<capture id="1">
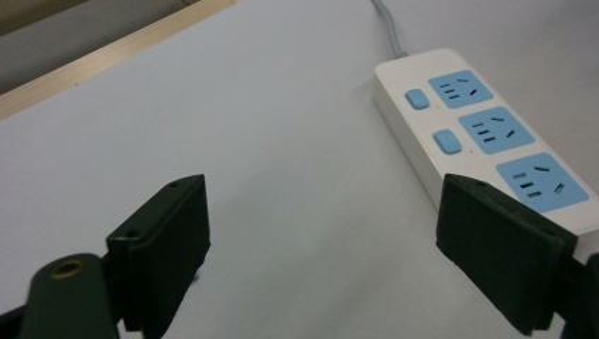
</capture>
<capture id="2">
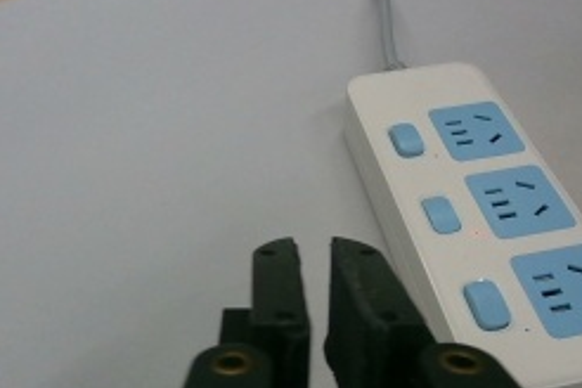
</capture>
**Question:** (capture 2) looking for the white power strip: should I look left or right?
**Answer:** right

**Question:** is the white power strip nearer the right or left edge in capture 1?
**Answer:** right

